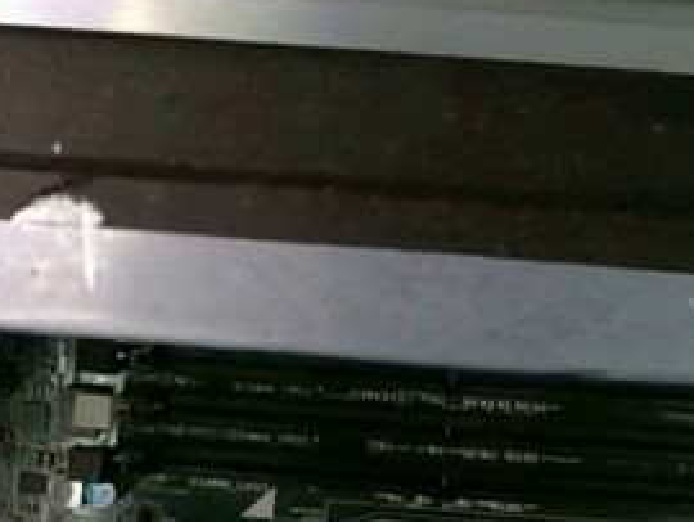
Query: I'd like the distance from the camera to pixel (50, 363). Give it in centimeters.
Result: 21.2
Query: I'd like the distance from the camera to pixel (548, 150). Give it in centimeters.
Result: 6.0
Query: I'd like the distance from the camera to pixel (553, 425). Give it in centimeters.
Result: 20.8
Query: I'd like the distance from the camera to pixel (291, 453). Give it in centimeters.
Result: 21.0
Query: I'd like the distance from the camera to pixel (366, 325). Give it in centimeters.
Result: 6.2
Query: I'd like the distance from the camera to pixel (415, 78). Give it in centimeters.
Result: 6.1
